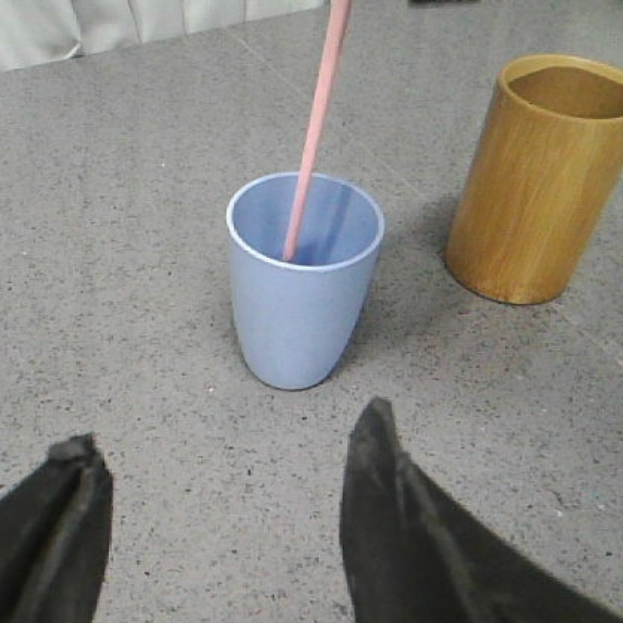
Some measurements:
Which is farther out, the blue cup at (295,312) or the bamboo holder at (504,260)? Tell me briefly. Looks like the bamboo holder.
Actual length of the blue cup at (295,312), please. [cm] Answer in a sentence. That's around 9.8 cm.
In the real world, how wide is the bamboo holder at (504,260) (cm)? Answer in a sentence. That'd be about 7.8 cm.
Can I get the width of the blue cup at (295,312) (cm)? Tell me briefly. 6.9 cm or so.
